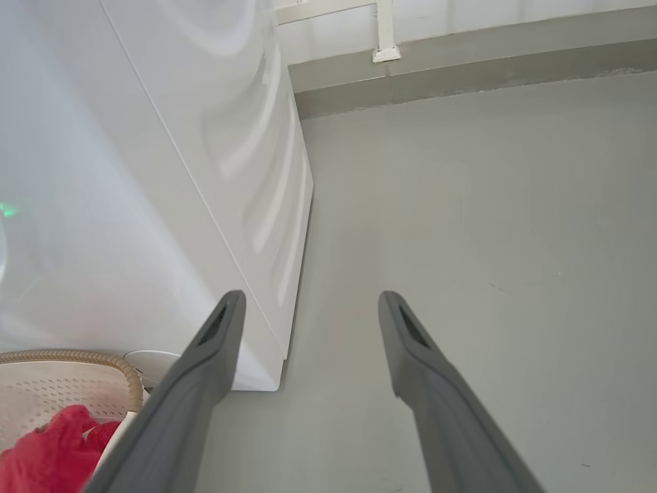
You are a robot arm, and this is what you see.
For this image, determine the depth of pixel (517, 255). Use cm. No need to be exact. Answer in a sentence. Pixel (517, 255) sits 48 cm from the camera.
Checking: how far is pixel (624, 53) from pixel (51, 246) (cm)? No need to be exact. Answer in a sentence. Between pixel (624, 53) and pixel (51, 246), the distance is 111 cm.
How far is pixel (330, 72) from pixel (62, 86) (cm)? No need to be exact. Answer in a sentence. Measured in 3D, the distance from pixel (330, 72) to pixel (62, 86) is 86 cm.
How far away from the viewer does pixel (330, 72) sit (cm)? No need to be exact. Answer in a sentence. The range from the camera to pixel (330, 72) is 89 cm.
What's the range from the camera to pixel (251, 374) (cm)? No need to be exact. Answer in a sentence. Relative to the camera, pixel (251, 374) sits at a depth of 35 cm.
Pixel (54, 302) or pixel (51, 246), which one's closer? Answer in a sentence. Comparing how far pixel (51, 246) and pixel (54, 302) are from the camera, the nearer is pixel (51, 246).
